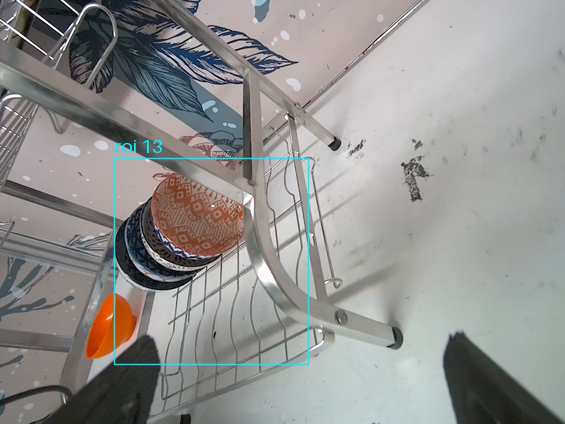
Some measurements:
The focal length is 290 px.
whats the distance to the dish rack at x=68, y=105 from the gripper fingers About 5.4 inches.
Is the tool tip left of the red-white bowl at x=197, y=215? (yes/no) no
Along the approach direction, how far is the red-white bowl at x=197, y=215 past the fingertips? About 11.2 inches along the axis.
